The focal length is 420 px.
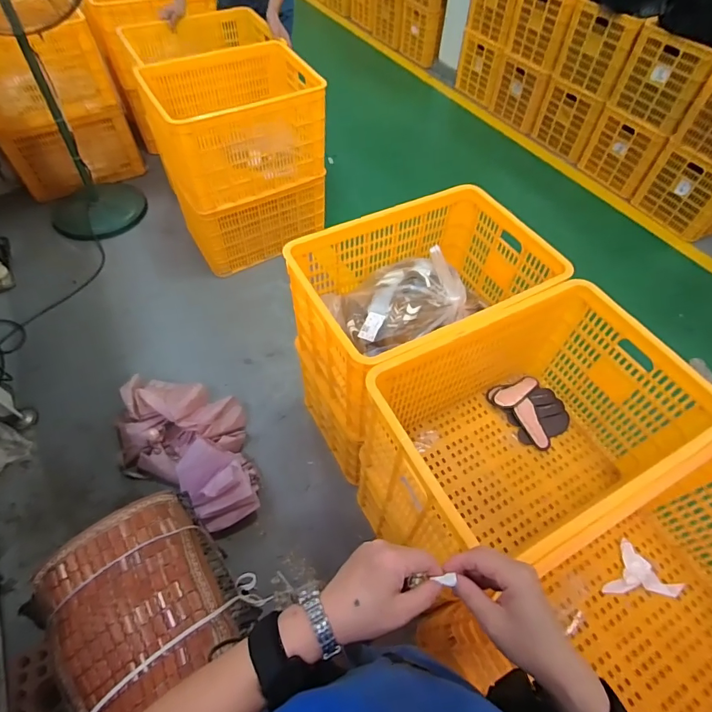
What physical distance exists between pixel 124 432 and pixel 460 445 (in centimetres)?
109.6

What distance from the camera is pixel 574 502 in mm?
1050

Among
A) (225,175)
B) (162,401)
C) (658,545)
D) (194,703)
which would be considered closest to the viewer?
(194,703)

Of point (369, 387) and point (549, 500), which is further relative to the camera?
point (549, 500)

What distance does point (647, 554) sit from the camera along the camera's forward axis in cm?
100.4

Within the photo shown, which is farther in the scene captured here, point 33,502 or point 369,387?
point 33,502

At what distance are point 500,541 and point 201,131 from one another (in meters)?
1.600

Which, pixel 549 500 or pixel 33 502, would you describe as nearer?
pixel 549 500

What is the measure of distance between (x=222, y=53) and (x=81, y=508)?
176.7 centimetres

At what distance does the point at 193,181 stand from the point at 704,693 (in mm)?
2031

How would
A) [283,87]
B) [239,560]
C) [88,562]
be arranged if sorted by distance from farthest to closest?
[283,87], [239,560], [88,562]

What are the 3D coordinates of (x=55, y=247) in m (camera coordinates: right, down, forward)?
(-1.452, -0.524, 2.023)

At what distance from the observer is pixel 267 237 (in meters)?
1.945

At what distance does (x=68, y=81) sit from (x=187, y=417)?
5.856 ft

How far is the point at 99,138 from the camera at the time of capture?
218.3cm

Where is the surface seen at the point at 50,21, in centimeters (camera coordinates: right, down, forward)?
(-116.6, -127.4, 159.4)

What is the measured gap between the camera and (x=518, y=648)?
336 mm

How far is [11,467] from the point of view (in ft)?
4.568

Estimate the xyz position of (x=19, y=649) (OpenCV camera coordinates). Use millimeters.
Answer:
(-836, 730, 1039)

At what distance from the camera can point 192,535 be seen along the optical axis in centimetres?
76.8

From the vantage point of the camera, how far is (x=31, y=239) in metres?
2.063

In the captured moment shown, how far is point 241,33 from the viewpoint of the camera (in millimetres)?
2009

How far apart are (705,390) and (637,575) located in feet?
1.514
